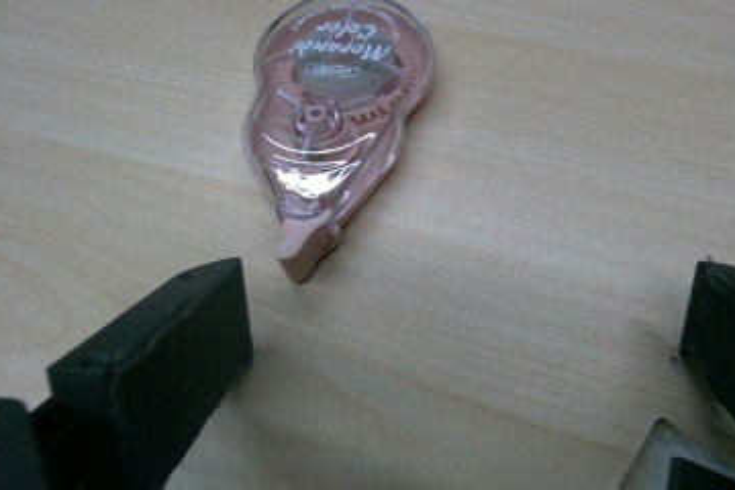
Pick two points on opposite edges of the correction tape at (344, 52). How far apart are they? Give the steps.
Physical size ≈ 4.0 cm
Edges: (255, 102), (393, 163)
Apparent size = √((393 - 255)² + (163 - 102)²) = 151 px
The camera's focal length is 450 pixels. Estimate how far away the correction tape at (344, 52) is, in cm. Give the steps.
Depth = focal length · physical size / apparent size = 450 · 4.0 / 151 = 11.9 cm
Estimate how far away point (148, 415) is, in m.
0.057
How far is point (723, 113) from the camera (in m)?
0.132
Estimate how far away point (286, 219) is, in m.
0.101
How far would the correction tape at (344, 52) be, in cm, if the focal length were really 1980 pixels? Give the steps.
Depth = focal length · physical size / apparent size = 1980 · 4.0 / 151 = 52.5 cm
